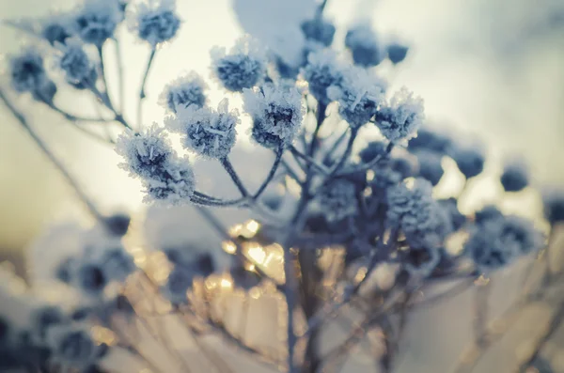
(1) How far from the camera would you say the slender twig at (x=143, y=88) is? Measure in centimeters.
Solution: 13.3
